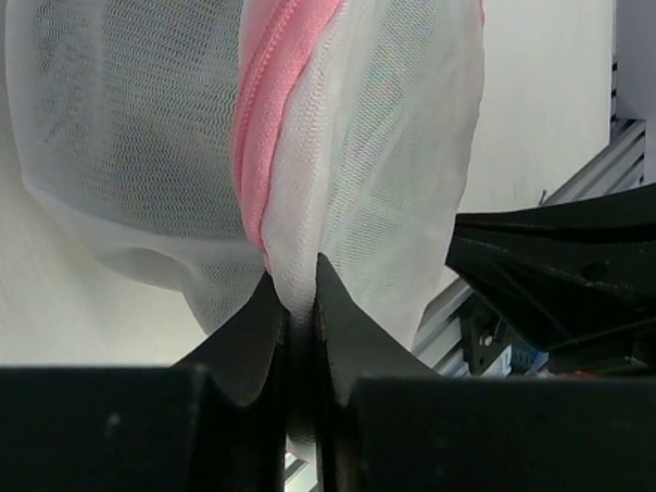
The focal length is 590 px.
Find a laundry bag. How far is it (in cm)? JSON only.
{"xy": [282, 154], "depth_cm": 10.7}
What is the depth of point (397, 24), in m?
0.173
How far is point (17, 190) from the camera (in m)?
0.205
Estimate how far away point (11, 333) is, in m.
0.213
